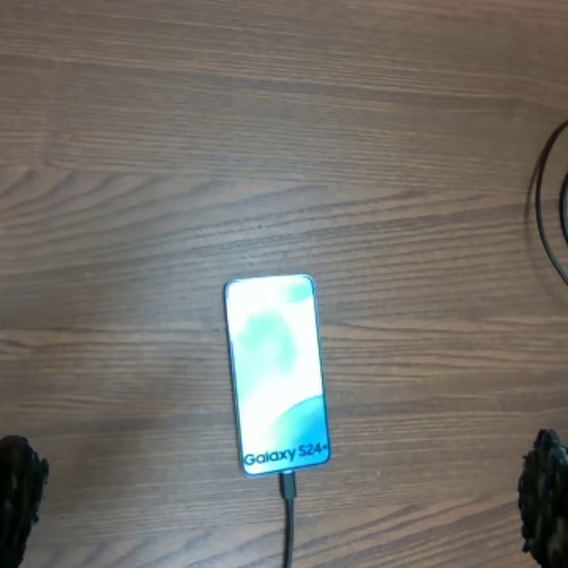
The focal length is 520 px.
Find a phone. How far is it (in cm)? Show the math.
Pixel: (272, 306)
Edges: (268, 278), (286, 470)
Size in the image = √((286 - 268)² + (470 - 278)²) = 193 px
Real size ≈ 15.7 cm
Depth = focal length · real size / size in the image = 520 · 15.7 / 193 = 42.3 cm
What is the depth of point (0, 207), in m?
0.38
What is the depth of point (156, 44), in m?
0.42
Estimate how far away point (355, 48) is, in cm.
47.4
